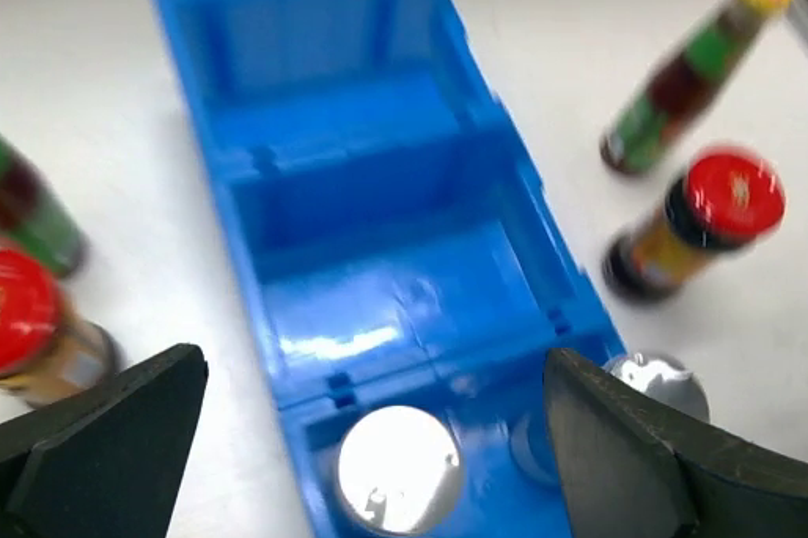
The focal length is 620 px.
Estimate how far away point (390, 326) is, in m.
0.464
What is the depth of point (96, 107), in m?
0.504
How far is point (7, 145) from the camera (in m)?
0.342
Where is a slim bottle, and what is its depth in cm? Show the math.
Position in the image: (684, 84)
Endpoints: (678, 52), (721, 89)
Size in pixels = sqrt((721 - 678)^2 + (89 - 52)^2) = 57 px
True size: about 4.1 cm
Depth = focal length * true size / size in pixels = 620 * 4.1 / 57 = 44.6 cm
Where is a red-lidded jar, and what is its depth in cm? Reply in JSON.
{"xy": [727, 202], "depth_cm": 38.4}
